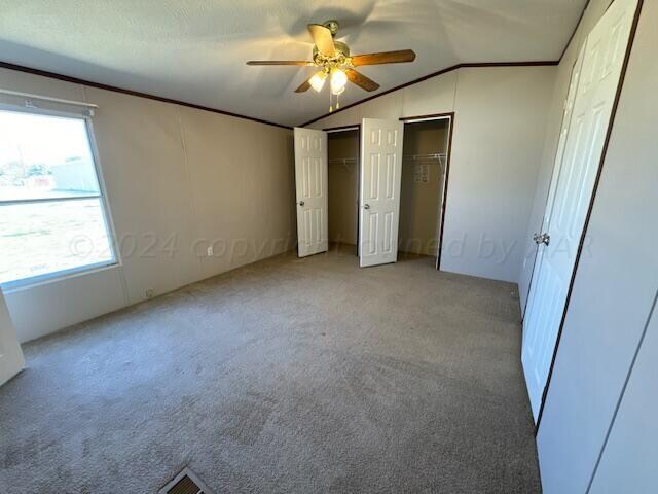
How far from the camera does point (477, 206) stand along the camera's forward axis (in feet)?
11.8

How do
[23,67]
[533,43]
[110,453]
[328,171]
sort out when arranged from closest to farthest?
1. [110,453]
2. [23,67]
3. [533,43]
4. [328,171]

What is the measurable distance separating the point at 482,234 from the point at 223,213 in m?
3.58

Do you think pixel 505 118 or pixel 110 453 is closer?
pixel 110 453

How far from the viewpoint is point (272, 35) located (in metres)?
2.26

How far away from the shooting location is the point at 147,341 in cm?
239

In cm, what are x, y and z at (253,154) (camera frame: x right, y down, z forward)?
(-117, -142, 421)

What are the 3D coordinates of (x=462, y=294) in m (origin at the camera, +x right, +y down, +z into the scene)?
(1.57, 0.56, 3.21)

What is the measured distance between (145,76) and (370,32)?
82.8 inches

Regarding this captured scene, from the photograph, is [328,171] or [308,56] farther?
[328,171]

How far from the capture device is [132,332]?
98.8 inches

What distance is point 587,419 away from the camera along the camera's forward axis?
939 mm

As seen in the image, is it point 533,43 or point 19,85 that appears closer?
point 19,85

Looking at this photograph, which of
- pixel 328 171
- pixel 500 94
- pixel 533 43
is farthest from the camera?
pixel 328 171

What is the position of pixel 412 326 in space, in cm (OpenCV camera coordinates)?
(79, 75, 258)

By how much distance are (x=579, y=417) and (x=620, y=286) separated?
0.52 m

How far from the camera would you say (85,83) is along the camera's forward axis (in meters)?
2.47

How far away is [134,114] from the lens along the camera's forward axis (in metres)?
2.84

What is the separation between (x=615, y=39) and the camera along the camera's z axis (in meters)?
1.18

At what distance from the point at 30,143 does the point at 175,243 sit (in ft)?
4.93

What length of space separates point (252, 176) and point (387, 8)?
2.82 m

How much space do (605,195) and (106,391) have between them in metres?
2.94

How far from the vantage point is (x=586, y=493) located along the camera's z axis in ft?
2.85
